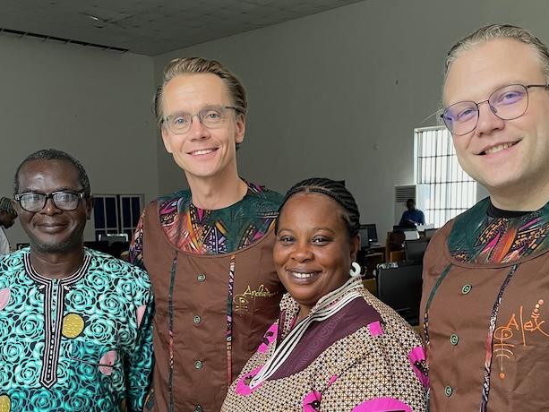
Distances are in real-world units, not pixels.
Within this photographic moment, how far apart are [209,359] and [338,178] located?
10.7 metres

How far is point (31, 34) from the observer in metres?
13.1

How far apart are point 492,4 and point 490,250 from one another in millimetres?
9757

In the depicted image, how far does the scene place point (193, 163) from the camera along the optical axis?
69.2 inches

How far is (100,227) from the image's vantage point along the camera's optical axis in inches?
552

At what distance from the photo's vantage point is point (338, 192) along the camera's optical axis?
4.66ft

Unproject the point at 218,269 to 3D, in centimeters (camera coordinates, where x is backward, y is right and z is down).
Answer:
(-175, -18, 20)

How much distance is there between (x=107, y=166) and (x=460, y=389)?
14.2m

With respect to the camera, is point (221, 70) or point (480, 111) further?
point (221, 70)

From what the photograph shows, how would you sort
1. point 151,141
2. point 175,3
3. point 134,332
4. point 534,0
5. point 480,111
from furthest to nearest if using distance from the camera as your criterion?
point 151,141 → point 175,3 → point 534,0 → point 134,332 → point 480,111

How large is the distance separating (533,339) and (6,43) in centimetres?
1430

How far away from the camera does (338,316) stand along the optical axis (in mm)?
1299

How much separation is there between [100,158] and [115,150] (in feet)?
1.56

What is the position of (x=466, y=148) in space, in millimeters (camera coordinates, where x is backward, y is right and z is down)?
(-1214, 425, -128)

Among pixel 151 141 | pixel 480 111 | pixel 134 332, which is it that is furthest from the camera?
pixel 151 141

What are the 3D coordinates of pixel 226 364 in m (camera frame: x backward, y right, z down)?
(-1.70, -0.15, 0.49)

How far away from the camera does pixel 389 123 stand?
1123 centimetres

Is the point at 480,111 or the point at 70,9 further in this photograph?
the point at 70,9

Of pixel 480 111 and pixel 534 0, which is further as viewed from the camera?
pixel 534 0

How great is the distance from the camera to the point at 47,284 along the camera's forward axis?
1.68 metres

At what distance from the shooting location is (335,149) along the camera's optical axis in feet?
39.8

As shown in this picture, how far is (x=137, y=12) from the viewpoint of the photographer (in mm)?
11726

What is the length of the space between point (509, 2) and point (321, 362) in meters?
9.89
